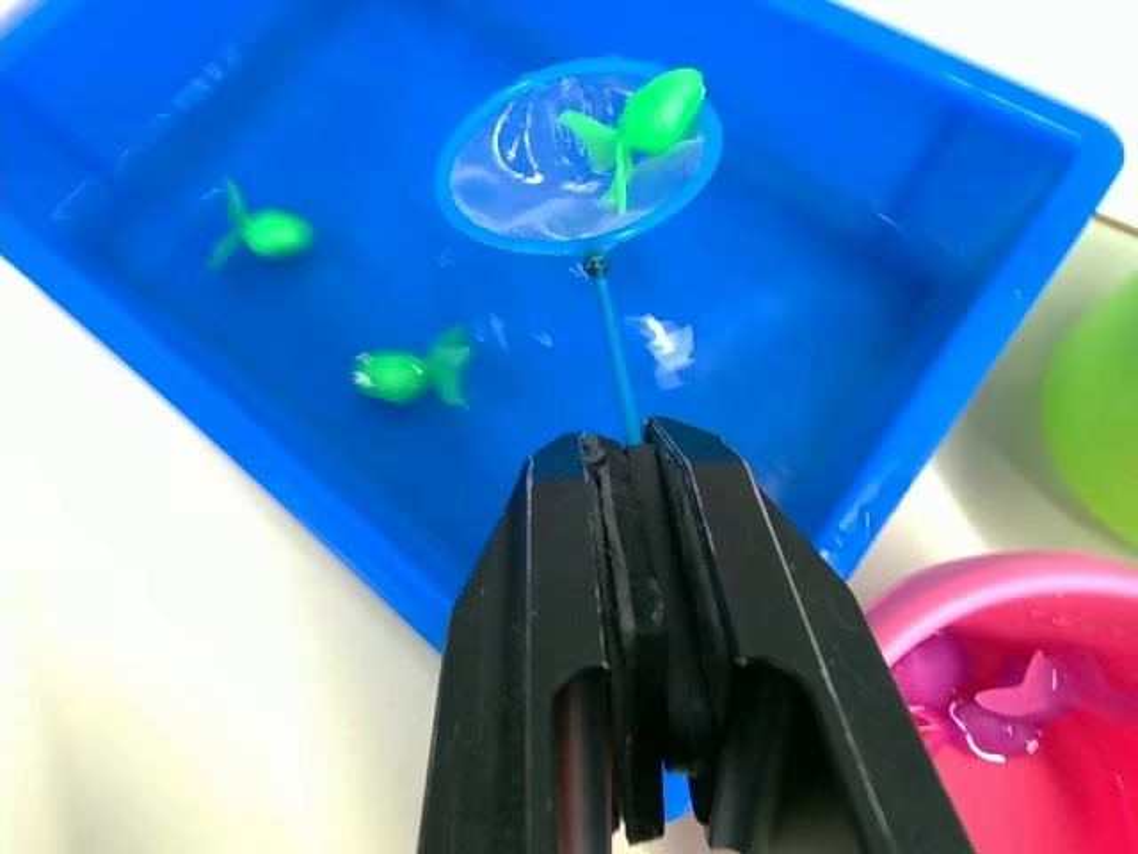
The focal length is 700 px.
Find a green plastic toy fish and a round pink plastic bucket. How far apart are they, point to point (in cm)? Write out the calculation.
Green plastic toy fish: pixel (658, 116), depth: about 18.6 cm
Round pink plastic bucket: pixel (1064, 799), depth: about 18.5 cm
Difference across the image: about 21.4 cm
Depth difference = 18.6 - 18.5 = 0.1 cm
Straight-line distance = sqrt(difference across the image^2 + depth difference^2) = sqrt(21.4^2 + 0.1^2) = 21.4 cm
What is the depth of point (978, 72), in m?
0.187
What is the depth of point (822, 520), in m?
0.167
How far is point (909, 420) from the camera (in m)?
0.165
